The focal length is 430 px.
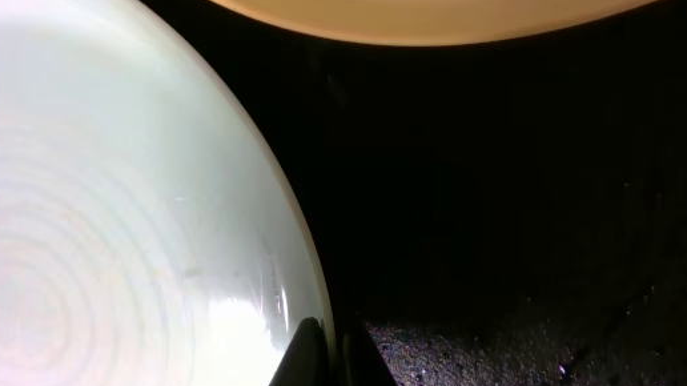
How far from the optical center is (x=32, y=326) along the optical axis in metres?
0.11

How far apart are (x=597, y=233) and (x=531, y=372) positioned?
3.5 centimetres

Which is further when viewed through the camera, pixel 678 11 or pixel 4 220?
pixel 4 220

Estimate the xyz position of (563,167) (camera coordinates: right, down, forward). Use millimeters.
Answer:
(46, -5, 92)

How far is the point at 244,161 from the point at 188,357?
0.05 metres

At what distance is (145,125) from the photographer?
0.317 feet

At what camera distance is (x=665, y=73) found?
8.7 cm

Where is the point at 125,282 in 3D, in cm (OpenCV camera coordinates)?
(-5.5, 2.2, 10.5)

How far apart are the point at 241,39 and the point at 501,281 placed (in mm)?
79

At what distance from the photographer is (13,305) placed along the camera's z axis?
110 millimetres

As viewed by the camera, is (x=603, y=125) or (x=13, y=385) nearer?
(x=603, y=125)

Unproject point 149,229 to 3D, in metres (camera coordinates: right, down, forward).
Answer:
(-0.047, 0.009, 0.101)

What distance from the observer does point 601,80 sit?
8.9 cm

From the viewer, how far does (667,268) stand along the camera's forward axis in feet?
0.30

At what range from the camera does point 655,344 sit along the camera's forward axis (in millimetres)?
96

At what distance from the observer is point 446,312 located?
0.330 ft

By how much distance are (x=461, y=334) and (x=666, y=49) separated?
0.235 feet

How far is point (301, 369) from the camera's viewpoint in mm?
71

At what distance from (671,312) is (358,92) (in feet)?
0.27

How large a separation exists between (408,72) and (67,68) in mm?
79
